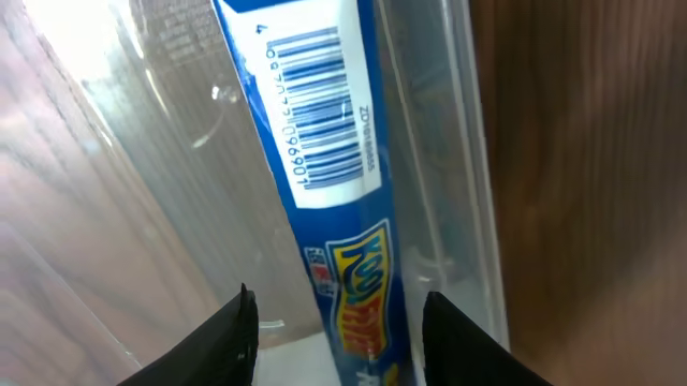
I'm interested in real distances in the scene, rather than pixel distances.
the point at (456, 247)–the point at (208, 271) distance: 148 mm
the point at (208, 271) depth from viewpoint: 196 mm
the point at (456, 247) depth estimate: 216 mm
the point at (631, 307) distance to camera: 272 mm
